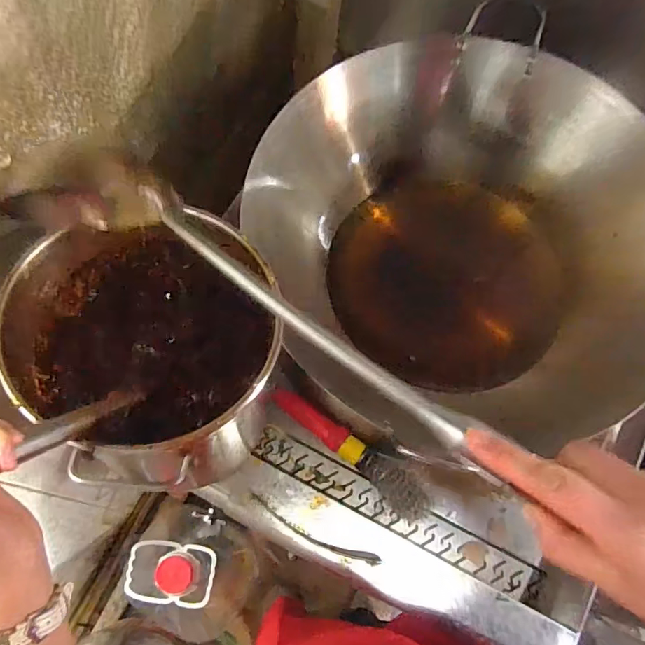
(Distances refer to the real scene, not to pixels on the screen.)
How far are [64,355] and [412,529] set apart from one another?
504mm

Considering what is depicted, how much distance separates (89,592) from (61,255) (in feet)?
3.642

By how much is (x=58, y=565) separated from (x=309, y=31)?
124.3cm

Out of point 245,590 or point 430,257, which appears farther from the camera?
point 245,590

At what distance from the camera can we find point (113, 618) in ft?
3.818

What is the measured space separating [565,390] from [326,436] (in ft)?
1.029

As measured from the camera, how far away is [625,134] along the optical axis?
0.707 m

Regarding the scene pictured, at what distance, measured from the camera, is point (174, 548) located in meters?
0.927

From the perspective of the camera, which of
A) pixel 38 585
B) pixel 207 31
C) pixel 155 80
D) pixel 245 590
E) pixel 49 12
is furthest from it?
pixel 245 590

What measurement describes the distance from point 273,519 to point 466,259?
450 mm

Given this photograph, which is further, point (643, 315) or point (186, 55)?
point (186, 55)

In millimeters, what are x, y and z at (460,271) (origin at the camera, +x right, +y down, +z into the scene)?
(191, -60, 751)

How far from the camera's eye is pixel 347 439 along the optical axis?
69.4 cm

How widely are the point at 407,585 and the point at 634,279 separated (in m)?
0.484

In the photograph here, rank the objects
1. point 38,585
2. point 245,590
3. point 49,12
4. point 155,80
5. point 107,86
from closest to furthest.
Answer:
point 38,585
point 49,12
point 107,86
point 155,80
point 245,590

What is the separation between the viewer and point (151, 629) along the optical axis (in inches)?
38.88

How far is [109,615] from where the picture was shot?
3.816 feet

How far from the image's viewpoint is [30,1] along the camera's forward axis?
48.6cm

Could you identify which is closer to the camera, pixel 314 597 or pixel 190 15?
pixel 190 15

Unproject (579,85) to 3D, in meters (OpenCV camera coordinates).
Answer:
(0.326, -0.292, 0.740)

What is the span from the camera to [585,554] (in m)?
0.253

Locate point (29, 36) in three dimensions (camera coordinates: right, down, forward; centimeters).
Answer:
(-27.8, -26.0, 49.7)

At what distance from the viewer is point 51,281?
0.520 meters
